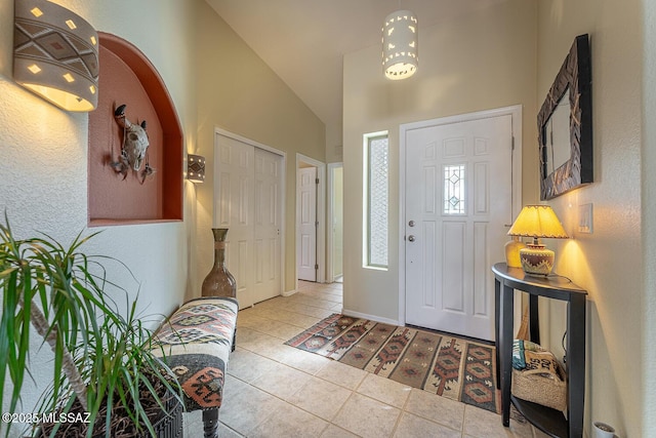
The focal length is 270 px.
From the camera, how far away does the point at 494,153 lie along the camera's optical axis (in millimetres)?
2279

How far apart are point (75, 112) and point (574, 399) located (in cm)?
234

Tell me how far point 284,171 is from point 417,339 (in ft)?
8.42

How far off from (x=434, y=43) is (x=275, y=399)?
10.2 ft

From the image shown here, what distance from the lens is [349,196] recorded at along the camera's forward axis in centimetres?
293

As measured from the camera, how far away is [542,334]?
196cm

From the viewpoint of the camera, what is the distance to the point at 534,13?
6.95ft

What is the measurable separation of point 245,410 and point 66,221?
1.27 meters

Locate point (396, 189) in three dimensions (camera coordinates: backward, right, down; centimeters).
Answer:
(-267, 68, -30)

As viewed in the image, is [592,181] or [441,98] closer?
[592,181]

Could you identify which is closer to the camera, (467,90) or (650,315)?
(650,315)

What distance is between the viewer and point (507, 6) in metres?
2.20

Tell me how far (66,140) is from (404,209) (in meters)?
2.38

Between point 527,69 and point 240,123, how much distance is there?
8.99 feet

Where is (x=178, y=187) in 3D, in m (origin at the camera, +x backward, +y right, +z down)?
(-2.15, -1.20, -0.25)

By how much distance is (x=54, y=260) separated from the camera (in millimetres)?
582

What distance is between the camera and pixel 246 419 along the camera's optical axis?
1.43m

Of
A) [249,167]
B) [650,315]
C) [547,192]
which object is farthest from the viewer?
[249,167]

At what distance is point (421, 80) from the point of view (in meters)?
2.55

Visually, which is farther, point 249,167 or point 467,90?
point 249,167

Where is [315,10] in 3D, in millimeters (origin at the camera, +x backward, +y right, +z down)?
(-2605, -124, -2020)

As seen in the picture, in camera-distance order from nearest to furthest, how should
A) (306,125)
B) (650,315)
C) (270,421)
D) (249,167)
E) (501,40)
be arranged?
(650,315) < (270,421) < (501,40) < (249,167) < (306,125)

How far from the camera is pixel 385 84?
2727 mm
